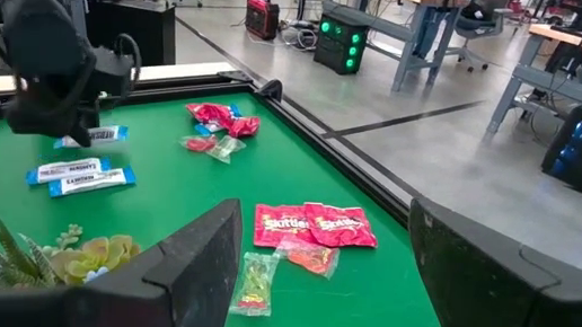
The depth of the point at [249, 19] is 409.6 centimeters.
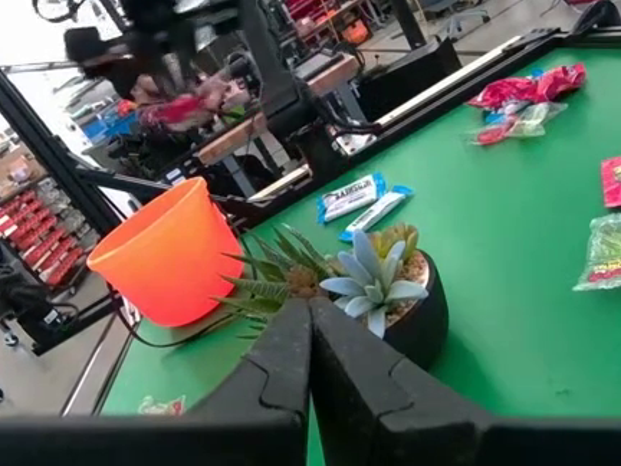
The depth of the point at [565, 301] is 32.5 centimeters.
